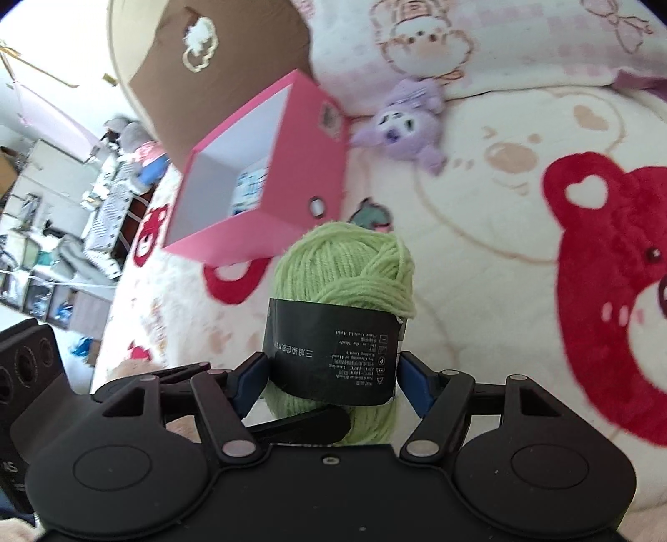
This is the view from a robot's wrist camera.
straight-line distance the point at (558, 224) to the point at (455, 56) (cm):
18.8
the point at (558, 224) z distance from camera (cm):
17.4
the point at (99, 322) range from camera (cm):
245.1
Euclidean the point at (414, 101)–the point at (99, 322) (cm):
327.0
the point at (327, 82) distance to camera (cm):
31.7
